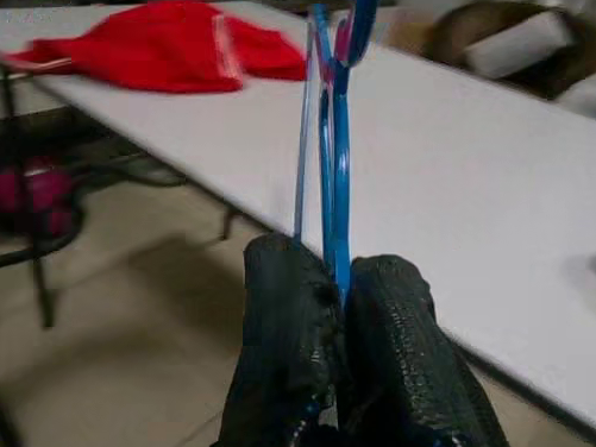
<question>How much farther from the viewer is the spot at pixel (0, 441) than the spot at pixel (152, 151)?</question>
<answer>by 38.2 cm</answer>
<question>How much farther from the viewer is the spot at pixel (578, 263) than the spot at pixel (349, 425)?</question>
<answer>by 35.2 cm</answer>
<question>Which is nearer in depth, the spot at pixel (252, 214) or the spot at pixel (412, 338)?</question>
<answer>The closer one is the spot at pixel (412, 338).</answer>
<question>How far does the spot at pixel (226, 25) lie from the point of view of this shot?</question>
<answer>The spot at pixel (226, 25) sits about 69.9 cm away.</answer>
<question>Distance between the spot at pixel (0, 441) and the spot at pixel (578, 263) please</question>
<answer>97.9 cm</answer>
